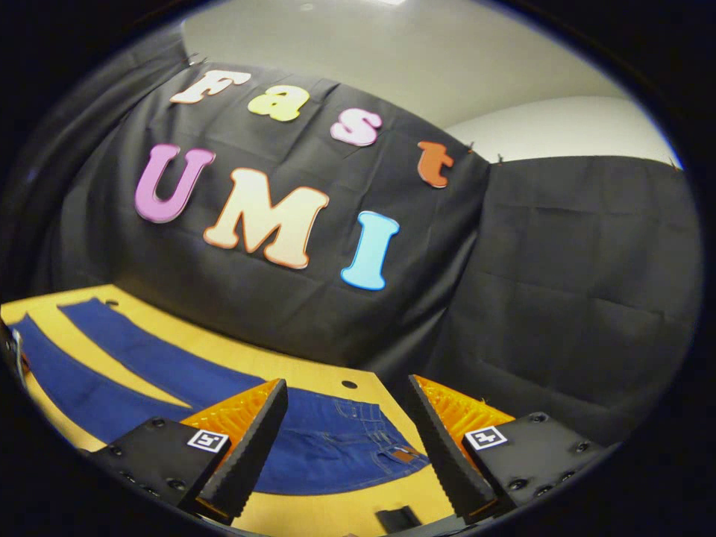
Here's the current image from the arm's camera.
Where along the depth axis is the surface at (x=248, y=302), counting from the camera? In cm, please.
The depth is 68.8 centimeters.
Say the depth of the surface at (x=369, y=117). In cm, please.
About 77.7 centimeters.
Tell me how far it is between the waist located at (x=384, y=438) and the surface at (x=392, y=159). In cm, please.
About 100.8 centimeters apart.
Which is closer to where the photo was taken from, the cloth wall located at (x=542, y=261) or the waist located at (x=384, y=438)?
Looks like the waist.
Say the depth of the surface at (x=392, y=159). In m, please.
It's roughly 0.829 meters from the lens.
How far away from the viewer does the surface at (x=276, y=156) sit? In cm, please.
About 67.7 centimeters from the camera.
